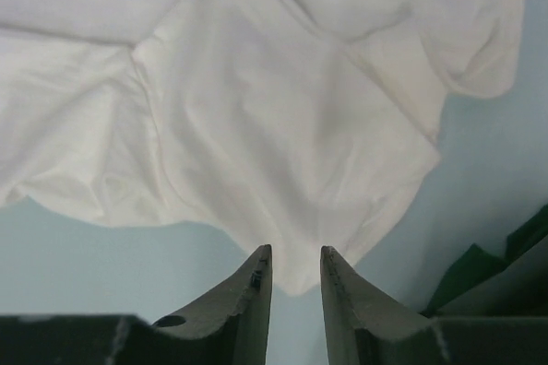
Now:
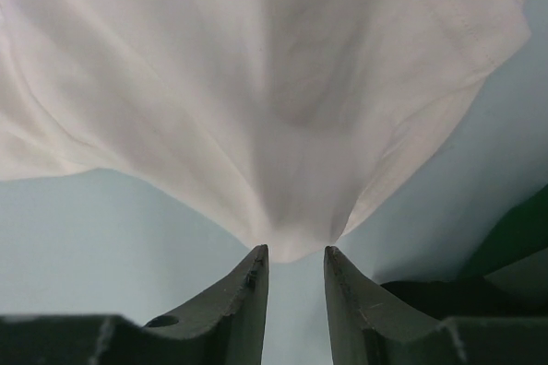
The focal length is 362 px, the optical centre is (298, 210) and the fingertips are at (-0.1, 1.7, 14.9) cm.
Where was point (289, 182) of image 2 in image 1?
[307, 237]
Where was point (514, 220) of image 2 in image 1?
[454, 270]
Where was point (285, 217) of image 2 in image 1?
[302, 262]
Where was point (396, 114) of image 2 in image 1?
[372, 197]
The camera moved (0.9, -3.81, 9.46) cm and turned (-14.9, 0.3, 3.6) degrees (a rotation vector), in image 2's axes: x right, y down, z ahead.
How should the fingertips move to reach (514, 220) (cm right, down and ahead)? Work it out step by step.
Same point in image 1: (454, 270)
Lens distortion: small
With the camera's turn undone = (454, 270) rotated by (14.9, -0.3, -3.6) degrees = (451, 165)
Parallax in x = 451 - 514 = -63 px
Pixels from centre = 451 - 298 = 153 px
Depth = (focal length × move right - pixels from centre × move ahead) / parallax = (362 × 0.9 - 153 × 9.46) / (-63) = (325.8 - 1447.38) / (-63) = -1121.58 / (-63) = 17.8 cm
Right of the camera = (x - centre x) × depth / focal length = (514 - 298) × 17.8 / 362 = 10.6 cm
Down from the camera = (y - centre y) × depth / focal length = (220 - 210) × 17.8 / 362 = 0.5 cm
From the fingertips = (right, down, depth) - fingertips = (10.6, 0.5, 17.8) - (-0.1, 1.7, 14.9) = (10.7, -1.2, 2.9) cm
Would the fingertips close on that exact spot? no
